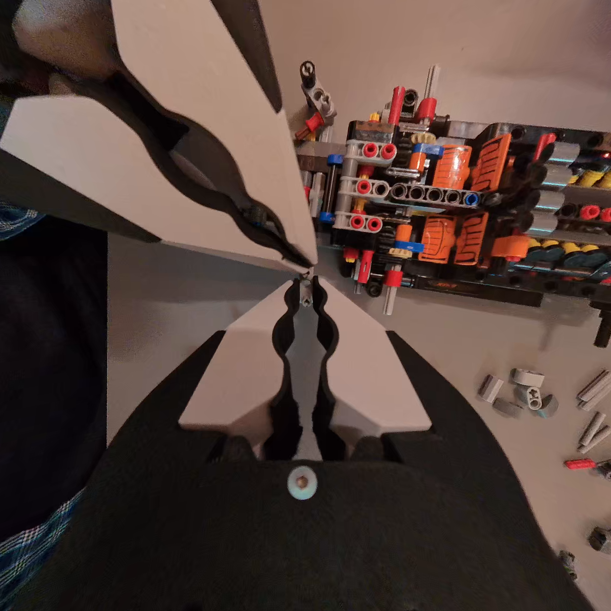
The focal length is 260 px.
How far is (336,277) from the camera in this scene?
0.164 meters

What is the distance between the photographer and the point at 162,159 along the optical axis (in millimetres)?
80

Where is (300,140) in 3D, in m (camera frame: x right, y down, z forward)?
(-0.003, -0.092, 0.144)

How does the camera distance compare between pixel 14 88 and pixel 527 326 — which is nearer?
pixel 14 88

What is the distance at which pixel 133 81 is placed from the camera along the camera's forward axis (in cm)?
6.4

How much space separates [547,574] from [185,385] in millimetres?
83

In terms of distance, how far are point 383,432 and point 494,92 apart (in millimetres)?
188

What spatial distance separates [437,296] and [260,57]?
146 mm

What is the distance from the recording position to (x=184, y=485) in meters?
0.049

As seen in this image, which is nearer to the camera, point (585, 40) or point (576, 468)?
point (585, 40)

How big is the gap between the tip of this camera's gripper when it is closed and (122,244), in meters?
0.126

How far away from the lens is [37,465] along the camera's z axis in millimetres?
175

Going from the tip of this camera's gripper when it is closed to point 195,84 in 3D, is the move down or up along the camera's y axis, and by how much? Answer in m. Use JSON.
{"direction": "up", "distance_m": 0.043}

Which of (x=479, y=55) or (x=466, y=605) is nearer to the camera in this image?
(x=466, y=605)

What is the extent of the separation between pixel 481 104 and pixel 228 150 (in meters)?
0.152

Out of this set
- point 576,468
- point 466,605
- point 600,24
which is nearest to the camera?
point 466,605

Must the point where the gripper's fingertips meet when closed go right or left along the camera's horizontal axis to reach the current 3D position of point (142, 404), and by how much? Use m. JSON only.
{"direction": "left", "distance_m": 0.044}

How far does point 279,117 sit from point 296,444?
19.0 centimetres

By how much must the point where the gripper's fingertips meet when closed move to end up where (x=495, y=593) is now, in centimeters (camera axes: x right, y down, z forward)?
(2.7, 5.7, -11.5)

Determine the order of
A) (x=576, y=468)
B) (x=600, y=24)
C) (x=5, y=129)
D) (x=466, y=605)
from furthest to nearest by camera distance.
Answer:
(x=576, y=468) > (x=600, y=24) > (x=5, y=129) > (x=466, y=605)

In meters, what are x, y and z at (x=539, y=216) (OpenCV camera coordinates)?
(0.084, -0.032, 0.092)

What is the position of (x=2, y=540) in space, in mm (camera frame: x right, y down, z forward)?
(-186, 144, 157)

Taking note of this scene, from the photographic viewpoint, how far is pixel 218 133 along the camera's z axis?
0.245 ft

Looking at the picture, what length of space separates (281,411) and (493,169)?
133 mm

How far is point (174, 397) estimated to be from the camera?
0.070 m

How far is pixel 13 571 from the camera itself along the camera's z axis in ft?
0.503

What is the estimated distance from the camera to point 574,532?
179 mm
